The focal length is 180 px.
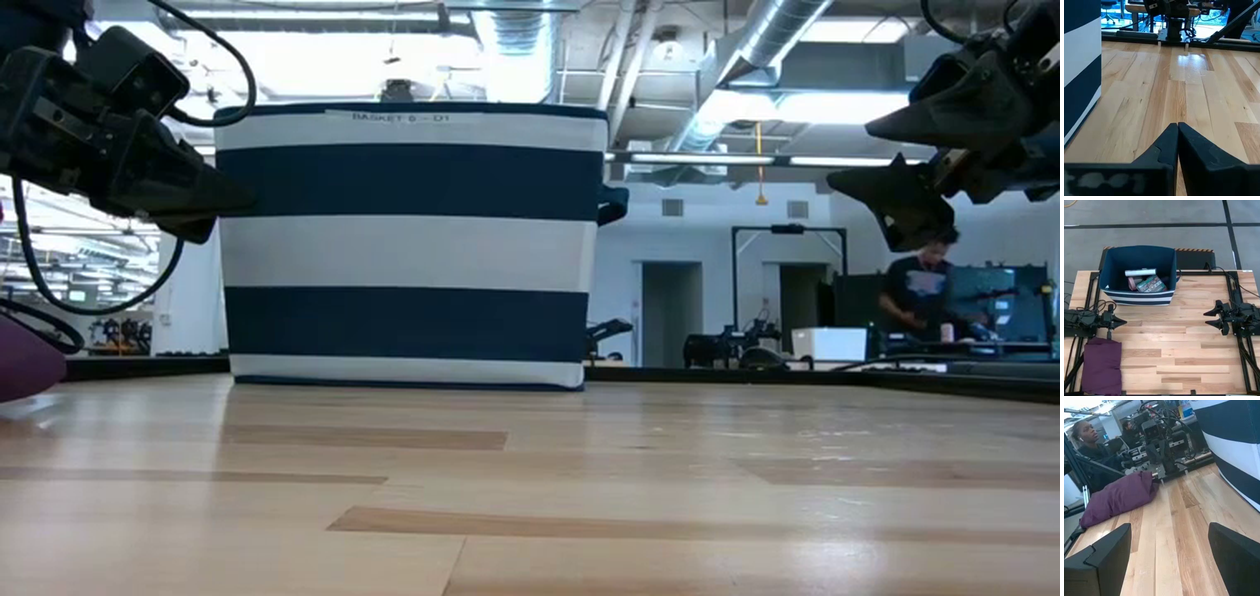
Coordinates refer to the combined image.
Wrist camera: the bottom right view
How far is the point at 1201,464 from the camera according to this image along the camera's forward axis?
764 millimetres

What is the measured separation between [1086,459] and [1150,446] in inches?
13.11

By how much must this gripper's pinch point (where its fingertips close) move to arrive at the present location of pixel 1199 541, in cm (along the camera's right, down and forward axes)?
(6.6, 6.5, 23.1)

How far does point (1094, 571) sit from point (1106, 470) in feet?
2.539

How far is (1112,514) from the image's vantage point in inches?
24.26

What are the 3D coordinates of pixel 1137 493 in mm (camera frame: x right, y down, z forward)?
(-86, -16, 618)

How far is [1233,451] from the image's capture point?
350 millimetres

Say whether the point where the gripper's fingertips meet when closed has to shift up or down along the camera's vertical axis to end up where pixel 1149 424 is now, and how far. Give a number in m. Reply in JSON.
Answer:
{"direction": "up", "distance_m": 0.252}

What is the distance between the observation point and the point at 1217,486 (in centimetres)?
54.3

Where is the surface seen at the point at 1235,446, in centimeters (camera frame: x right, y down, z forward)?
(13.4, -9.4, 33.0)

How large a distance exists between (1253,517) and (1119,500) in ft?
1.391

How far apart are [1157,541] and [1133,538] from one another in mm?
81

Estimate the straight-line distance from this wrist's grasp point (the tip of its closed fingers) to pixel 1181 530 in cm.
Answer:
30.4

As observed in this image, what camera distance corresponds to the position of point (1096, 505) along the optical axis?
0.630 metres

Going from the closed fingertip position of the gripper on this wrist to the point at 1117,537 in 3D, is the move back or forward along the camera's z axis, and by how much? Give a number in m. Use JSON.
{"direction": "back", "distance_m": 0.027}

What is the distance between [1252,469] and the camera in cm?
30.5

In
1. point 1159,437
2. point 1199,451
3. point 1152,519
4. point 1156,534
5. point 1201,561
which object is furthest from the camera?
point 1199,451

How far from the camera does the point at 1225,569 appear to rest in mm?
87

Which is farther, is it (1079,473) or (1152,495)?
(1079,473)

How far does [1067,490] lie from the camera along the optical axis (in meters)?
3.385

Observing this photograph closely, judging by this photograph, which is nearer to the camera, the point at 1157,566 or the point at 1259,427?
the point at 1259,427

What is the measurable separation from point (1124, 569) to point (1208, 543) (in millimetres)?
272

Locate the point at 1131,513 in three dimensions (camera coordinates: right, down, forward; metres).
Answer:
(-0.105, 0.052, 0.593)

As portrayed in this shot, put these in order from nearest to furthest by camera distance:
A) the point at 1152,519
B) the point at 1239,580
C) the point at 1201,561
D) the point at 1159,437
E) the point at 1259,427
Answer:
the point at 1239,580
the point at 1259,427
the point at 1201,561
the point at 1152,519
the point at 1159,437

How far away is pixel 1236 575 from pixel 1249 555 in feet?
0.050

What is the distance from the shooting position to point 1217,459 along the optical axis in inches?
20.33
